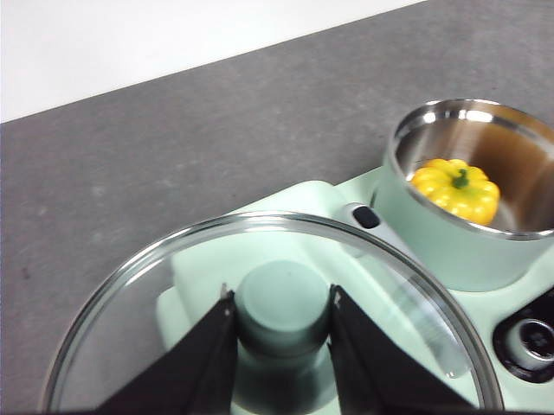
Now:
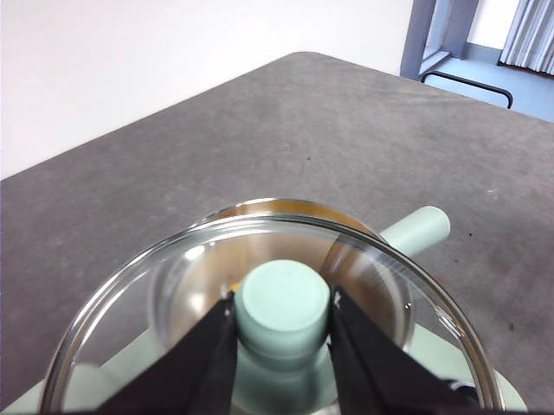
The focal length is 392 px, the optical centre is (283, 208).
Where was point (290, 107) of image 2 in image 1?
[484, 36]
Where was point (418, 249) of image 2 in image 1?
out of view
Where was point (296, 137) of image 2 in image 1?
[485, 65]
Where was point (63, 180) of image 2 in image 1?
[279, 65]
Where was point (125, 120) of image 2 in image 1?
[329, 23]
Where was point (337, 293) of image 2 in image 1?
on the gripper
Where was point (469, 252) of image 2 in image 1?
out of view
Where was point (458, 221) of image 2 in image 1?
out of view
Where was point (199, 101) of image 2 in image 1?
[395, 16]
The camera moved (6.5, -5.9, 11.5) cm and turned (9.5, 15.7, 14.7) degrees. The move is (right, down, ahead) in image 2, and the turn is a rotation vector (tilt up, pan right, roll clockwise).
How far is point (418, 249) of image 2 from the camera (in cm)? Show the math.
Match in image 1: out of view, so can't triangulate
Estimated depth ~ 31.1 cm
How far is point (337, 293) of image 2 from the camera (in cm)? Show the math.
Match in image 1: it moves with the camera, so can't triangulate
Estimated depth ~ 11.3 cm
